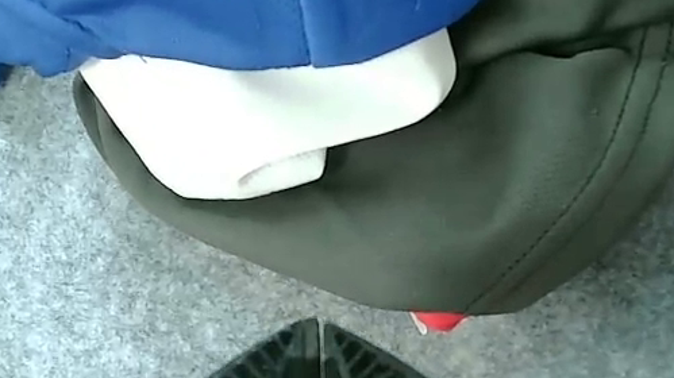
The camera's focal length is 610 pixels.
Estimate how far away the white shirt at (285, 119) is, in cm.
16.2
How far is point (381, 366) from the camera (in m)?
0.118
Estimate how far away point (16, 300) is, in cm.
25.3
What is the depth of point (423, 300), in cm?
15.7
